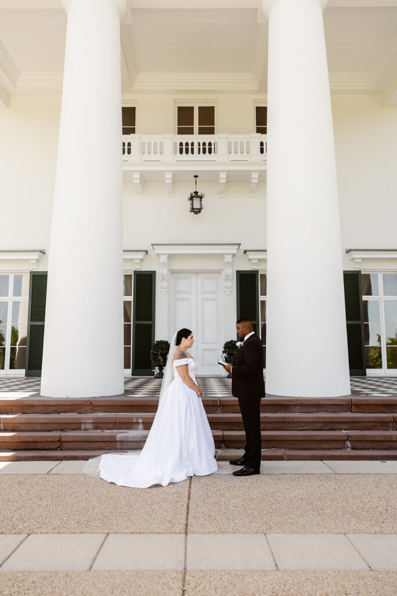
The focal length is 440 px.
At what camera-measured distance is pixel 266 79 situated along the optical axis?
39.3ft

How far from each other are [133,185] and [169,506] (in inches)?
382

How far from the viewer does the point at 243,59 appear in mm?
11727

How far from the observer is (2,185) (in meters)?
12.2

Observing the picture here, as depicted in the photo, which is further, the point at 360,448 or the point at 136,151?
the point at 136,151

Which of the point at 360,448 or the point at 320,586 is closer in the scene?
the point at 320,586

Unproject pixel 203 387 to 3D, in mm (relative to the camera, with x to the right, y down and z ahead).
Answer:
(101, 1738, 8531)

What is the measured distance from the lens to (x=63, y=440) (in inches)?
229

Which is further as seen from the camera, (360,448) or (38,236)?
(38,236)

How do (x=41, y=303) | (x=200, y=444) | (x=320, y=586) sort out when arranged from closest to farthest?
1. (x=320, y=586)
2. (x=200, y=444)
3. (x=41, y=303)

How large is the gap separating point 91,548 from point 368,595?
73.6 inches

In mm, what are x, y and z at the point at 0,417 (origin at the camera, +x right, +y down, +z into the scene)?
(-2724, 1634, 6059)

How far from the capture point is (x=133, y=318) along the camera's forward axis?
457 inches

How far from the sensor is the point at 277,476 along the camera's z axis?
4867 mm

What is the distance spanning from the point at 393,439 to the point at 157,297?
23.9 ft

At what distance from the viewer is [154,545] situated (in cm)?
324

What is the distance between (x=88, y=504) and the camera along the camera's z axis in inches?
159

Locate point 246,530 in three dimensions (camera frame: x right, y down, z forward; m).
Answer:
(0.38, 1.83, 3.47)

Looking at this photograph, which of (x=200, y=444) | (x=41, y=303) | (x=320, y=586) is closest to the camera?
(x=320, y=586)

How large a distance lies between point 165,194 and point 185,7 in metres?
4.80

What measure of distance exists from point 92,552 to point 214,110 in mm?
11875

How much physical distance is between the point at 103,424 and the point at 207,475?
74.1 inches

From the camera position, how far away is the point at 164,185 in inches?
483
